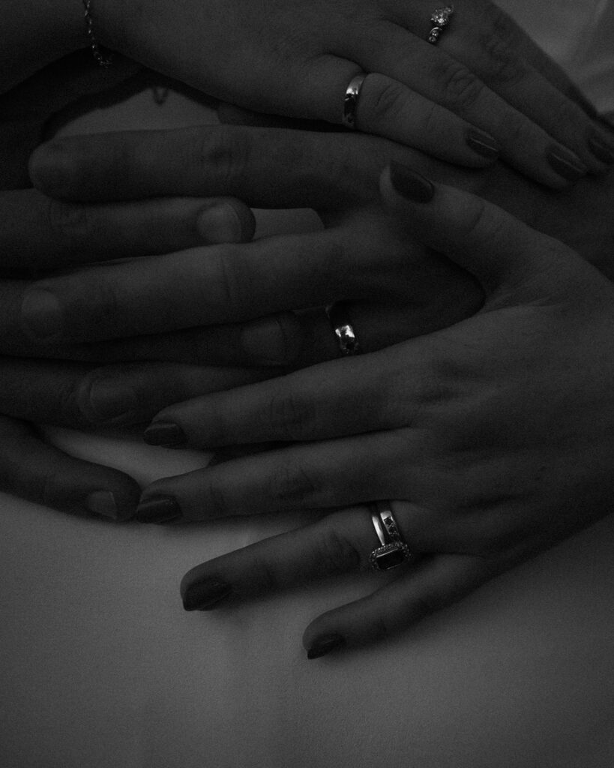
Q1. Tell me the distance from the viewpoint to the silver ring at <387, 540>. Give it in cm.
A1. 32.3 cm

